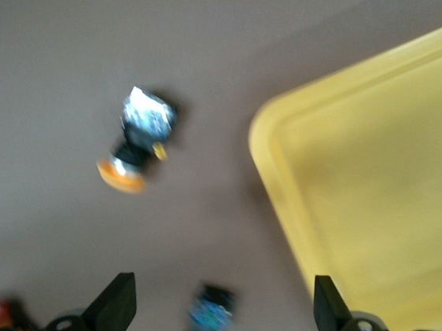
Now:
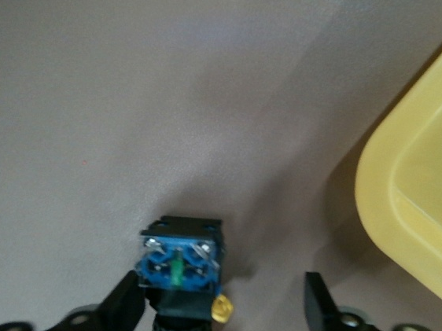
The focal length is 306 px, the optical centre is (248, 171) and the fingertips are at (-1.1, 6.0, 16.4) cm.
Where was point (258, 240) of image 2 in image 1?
[195, 132]
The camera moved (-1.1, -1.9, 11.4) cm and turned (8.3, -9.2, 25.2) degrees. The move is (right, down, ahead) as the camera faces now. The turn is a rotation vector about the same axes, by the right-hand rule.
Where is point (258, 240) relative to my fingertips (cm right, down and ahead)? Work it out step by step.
Same point in image 1: (195, 132)
Lens distortion: small
Corrected for the turn = (195, 132) rotated by (-8.3, 9.2, -25.2) degrees = (242, 191)
Shift in y = 191 - 240 = -49 px
Pixels from centre = 191 - 171 = 20 px
Depth = (focal length * move down - pixels from centre * move ahead) / shift = (306 * (-1.9) - 20 * 11.4) / (-49) = (-581.4 - 228) / (-49) = -809.4 / (-49) = 16.5 cm
Right of the camera = (x - centre x) * depth / focal length = (258 - 248) * 16.5 / 306 = 0.5 cm
Down from the camera = (y - centre y) * depth / focal length = (240 - 171) * 16.5 / 306 = 3.7 cm
From the fingertips = (right, down, depth) - fingertips = (0.5, 3.7, 16.5) - (-1.1, 6.0, 16.4) = (1.6, -2.3, 0.1) cm
Between the fingers? no
